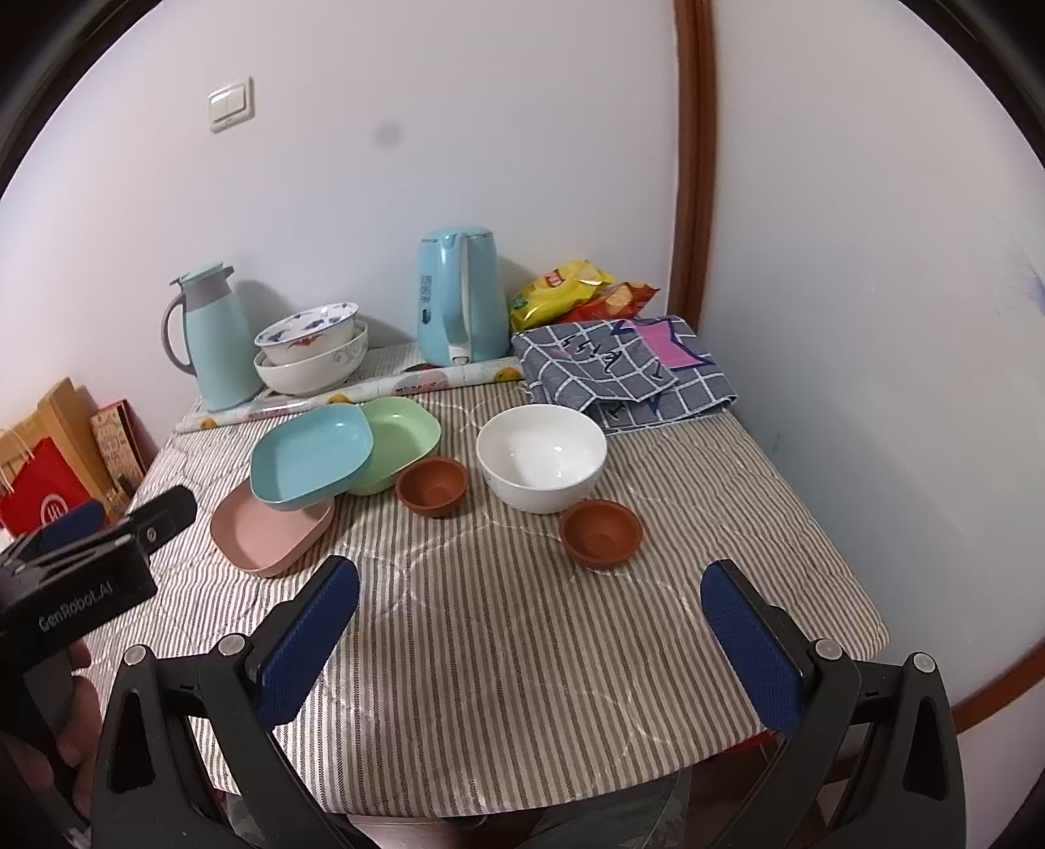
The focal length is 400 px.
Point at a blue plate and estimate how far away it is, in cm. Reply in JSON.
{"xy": [306, 461], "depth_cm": 39.8}
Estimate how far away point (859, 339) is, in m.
0.361
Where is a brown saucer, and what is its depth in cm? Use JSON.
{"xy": [600, 535], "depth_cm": 35.1}
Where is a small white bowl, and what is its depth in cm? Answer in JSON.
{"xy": [321, 337], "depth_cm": 49.7}
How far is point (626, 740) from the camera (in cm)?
21.9
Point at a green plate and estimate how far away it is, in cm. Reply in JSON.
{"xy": [404, 428], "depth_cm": 48.4}
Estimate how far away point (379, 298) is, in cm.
64.1
